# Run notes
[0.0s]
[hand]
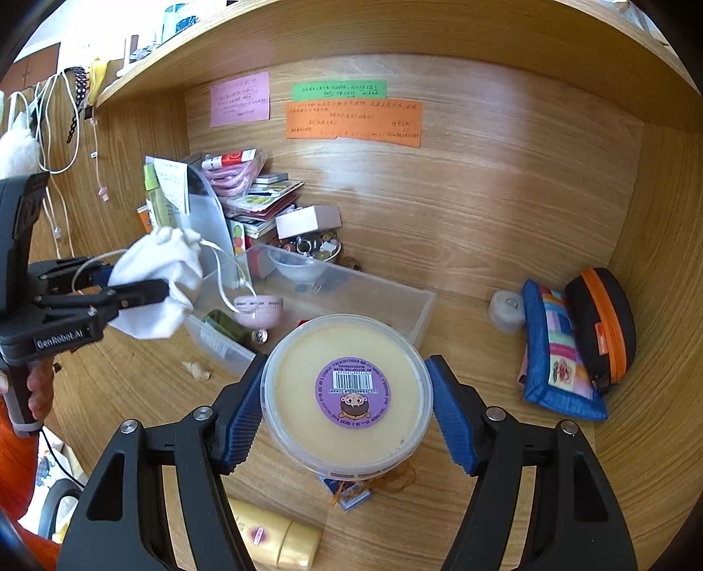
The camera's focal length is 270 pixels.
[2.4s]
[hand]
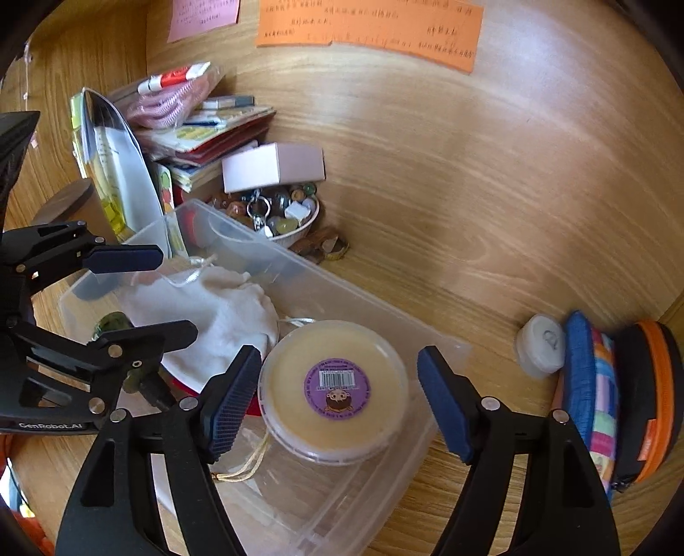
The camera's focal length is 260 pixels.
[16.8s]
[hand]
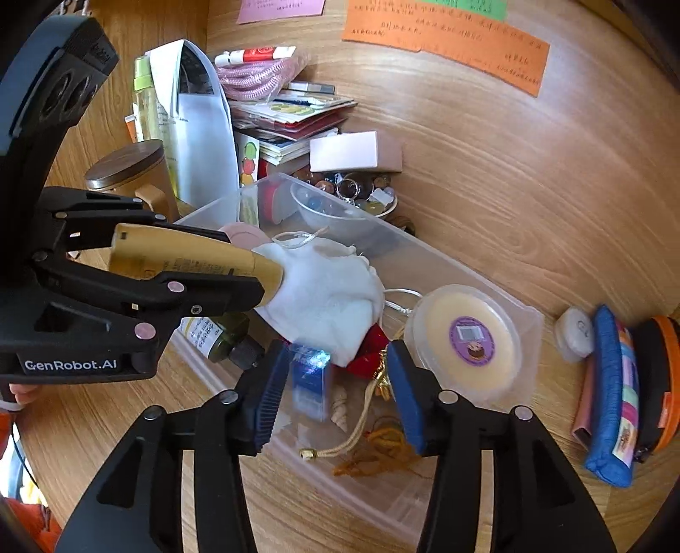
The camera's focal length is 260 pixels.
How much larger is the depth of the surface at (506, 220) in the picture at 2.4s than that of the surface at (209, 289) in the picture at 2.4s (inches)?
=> 1.8
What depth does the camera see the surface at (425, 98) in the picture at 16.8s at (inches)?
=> 8.0
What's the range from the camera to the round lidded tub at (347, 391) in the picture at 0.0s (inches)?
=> 3.9
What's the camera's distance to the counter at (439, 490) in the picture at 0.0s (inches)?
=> 7.2
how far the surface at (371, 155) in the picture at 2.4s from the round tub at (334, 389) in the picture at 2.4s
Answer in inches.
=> 7.9
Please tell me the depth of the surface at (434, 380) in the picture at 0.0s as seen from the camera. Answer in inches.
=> 4.0
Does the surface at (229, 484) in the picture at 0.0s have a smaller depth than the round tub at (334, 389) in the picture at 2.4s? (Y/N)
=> N
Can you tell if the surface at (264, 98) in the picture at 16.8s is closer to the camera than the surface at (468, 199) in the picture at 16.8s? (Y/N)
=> Y
